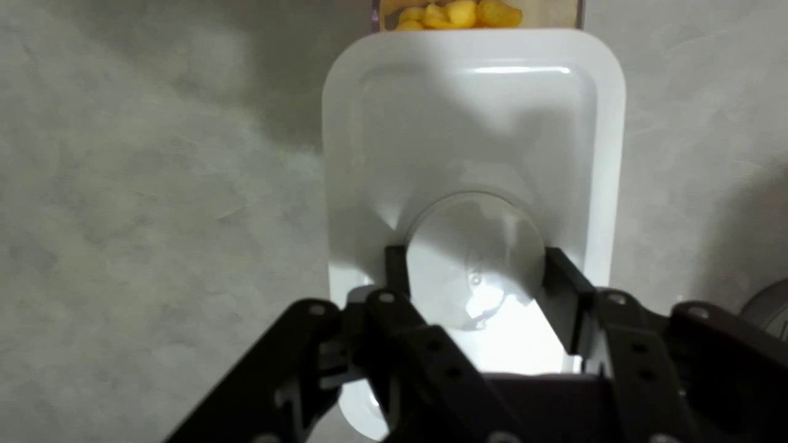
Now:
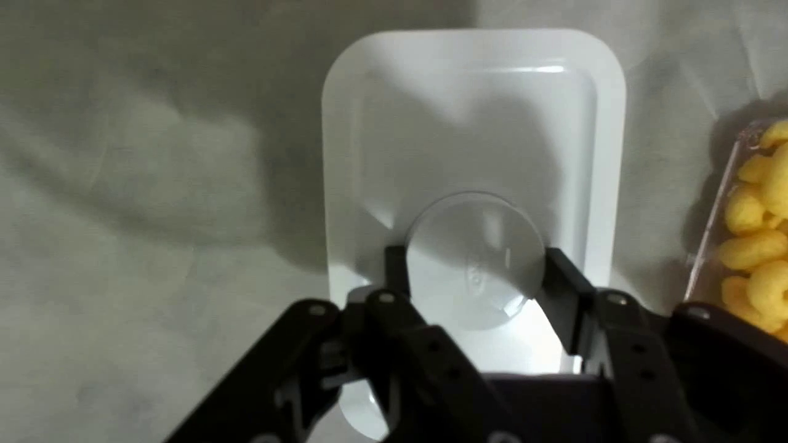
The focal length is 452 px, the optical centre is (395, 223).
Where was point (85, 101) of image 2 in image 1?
out of view
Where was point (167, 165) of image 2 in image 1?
[26, 80]
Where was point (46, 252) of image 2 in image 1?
out of view
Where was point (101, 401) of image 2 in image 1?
[23, 254]
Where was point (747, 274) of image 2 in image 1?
hidden
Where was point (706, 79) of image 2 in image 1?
out of view
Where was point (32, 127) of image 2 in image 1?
out of view
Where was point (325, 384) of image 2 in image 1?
on the gripper
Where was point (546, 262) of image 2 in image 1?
on the gripper
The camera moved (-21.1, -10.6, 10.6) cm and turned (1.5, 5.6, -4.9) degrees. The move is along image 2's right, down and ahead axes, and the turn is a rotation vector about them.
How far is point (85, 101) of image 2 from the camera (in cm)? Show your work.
In image 1: out of view, so can't triangulate
Depth ≈ 23.3 cm
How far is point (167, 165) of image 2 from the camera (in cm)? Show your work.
In image 1: (26, 80)
Lens distortion: small
Corrected for the turn = (26, 80) rotated by (-1.5, -5.6, 4.9) degrees = (-35, 45)
Parallax in x = -35 - 167 = -202 px
Pixels from centre = -35 - 395 = -430 px
Depth = (focal length * move right - pixels from centre * move ahead) / parallax = (452 * (-21.1) - (-430) * 10.6) / (-202) = (-9537.2 - (-4558)) / (-202) = -4979.2 / (-202) = 24.6 cm
